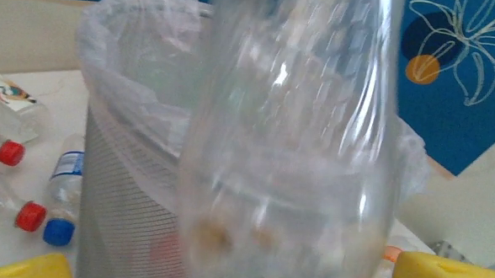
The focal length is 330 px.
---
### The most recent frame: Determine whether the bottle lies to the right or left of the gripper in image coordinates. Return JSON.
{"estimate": "left"}

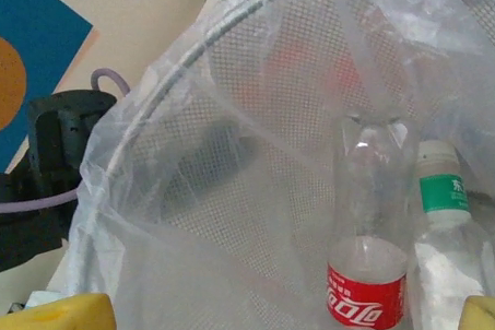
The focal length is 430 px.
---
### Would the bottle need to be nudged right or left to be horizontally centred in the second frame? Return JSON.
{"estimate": "left"}

